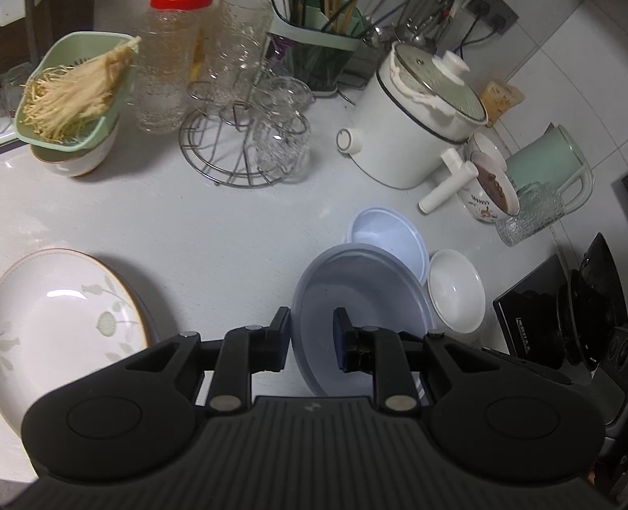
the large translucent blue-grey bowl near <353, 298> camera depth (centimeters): 21.4
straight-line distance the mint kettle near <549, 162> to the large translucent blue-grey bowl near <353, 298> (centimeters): 61.8
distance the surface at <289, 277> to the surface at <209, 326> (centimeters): 10.5
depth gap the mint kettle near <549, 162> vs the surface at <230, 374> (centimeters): 41.6
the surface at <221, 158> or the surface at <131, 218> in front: surface at <131, 218>
